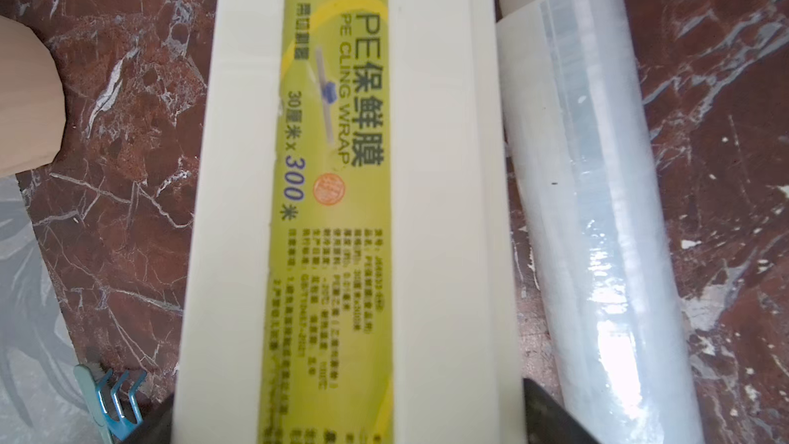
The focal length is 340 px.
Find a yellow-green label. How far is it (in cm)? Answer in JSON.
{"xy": [324, 442], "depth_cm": 7.0}
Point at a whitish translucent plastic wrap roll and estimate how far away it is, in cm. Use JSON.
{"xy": [577, 132], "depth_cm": 16.0}
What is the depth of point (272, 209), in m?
0.08
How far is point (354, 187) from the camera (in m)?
0.08
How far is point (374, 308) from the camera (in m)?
0.07
